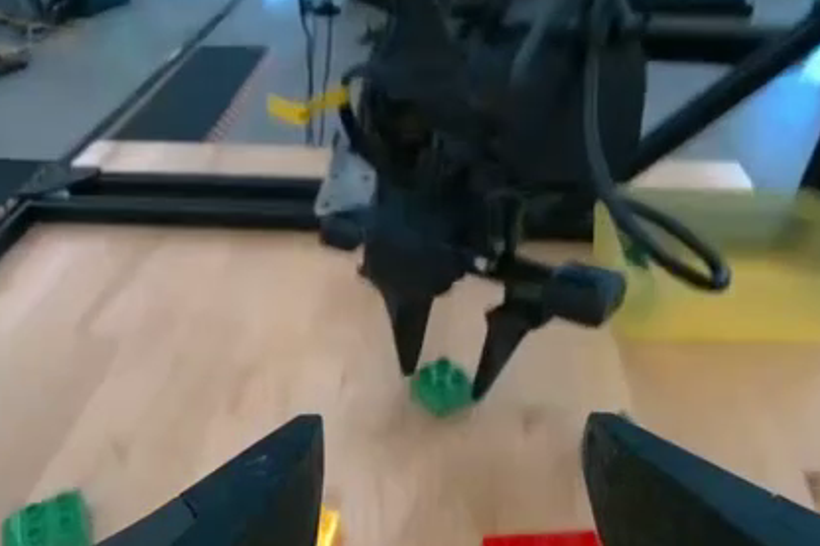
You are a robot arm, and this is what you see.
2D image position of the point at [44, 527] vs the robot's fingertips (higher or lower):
lower
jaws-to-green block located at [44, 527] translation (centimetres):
20 left; 16 down; 19 forward
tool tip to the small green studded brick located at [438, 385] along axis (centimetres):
29
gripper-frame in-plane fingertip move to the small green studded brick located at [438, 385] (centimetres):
2 right; 12 down
